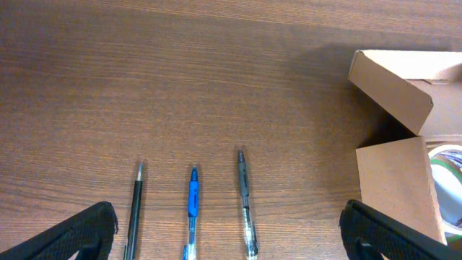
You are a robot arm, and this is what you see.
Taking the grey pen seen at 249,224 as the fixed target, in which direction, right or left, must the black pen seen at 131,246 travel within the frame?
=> right
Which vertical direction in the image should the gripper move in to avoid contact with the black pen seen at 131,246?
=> up
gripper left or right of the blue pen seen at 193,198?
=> right
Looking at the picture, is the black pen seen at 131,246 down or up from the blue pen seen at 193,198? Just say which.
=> down
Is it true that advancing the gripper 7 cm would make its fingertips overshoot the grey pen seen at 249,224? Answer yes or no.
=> No.
